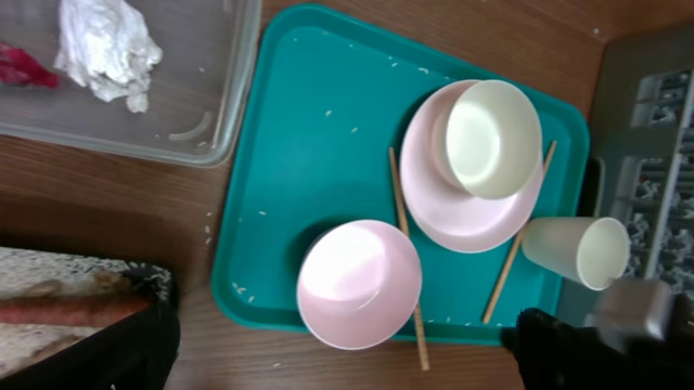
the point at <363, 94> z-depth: 35.5 cm.
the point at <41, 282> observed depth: 27.5 cm.
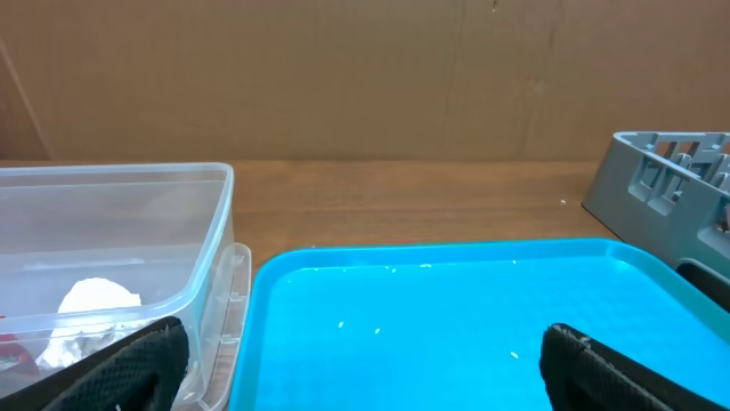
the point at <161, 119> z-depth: 57.8 cm.
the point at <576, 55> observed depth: 56.3 cm.
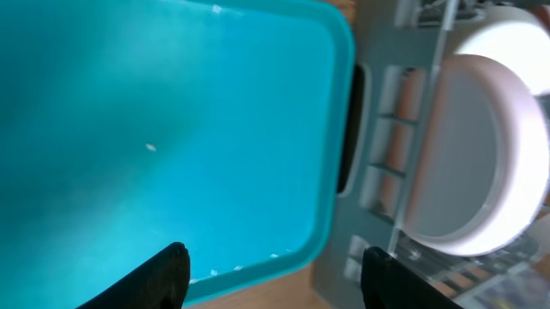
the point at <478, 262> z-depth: 52.1 cm.
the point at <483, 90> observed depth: 22.6 cm.
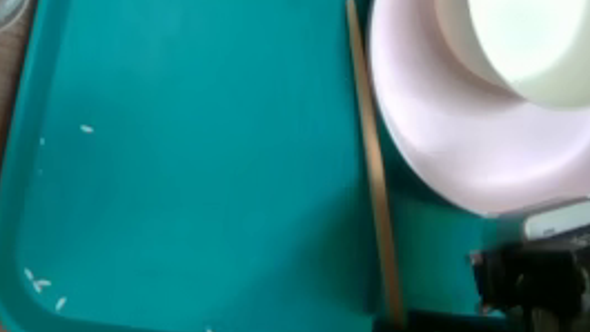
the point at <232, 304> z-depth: 36.7 cm.
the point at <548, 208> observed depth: 28.4 cm.
